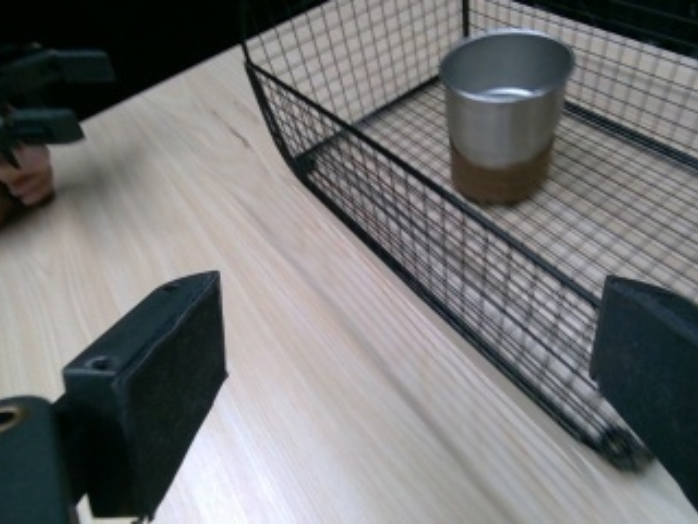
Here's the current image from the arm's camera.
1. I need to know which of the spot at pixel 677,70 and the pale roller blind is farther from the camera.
Can't see any pale roller blind
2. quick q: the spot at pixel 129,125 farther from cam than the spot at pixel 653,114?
Yes
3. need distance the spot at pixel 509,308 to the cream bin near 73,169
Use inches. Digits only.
Cream bin not visible
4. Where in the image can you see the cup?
502,108
